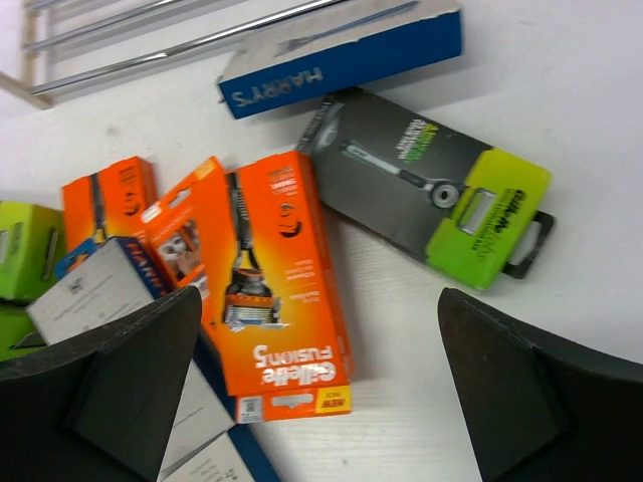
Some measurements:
Query: Is a 9 cm forward movement of the gripper going to overshoot the green box at pixel x=32, y=231 with the fingertips?
Result: Nope.
Query: Against the orange pack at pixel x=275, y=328, is the black-and-lime box at pixel x=454, y=200 down or up in the picture?
Result: Up.
Query: Pretend the robot grabs the black-and-lime box at pixel x=454, y=200 and brings it to the orange pack. Does the gripper carry it left or right in the frame?
Result: Left.
